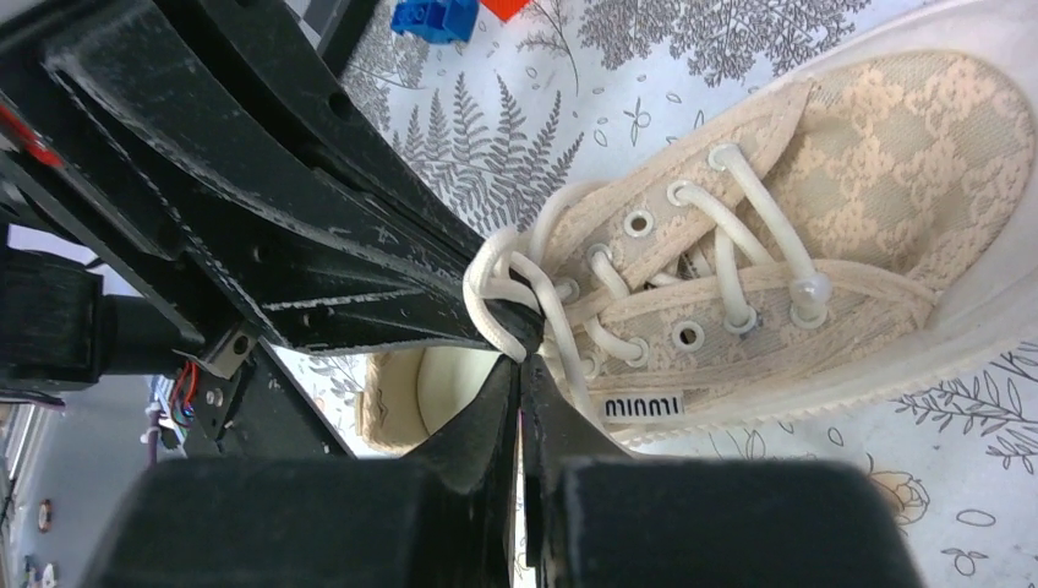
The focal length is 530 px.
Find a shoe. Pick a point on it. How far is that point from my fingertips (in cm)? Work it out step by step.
Where the fingertips would meet: at (521, 365), depth ≈ 14.9 cm
Shoe: at (784, 278), depth ≈ 13.9 cm
Ahead = object depth - fingertip depth = 13.9 - 14.9 = -1.0 cm
Right of the fingertips ≈ 6.9 cm
Down from the fingertips ≈ -2.4 cm
Total distance = √(ahead² + right² + down²) = √((-1.0)² + 6.9² + (-2.4)²) = 7.4 cm
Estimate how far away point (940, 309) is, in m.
0.125
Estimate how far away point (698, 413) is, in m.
0.150
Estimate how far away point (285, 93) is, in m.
0.127
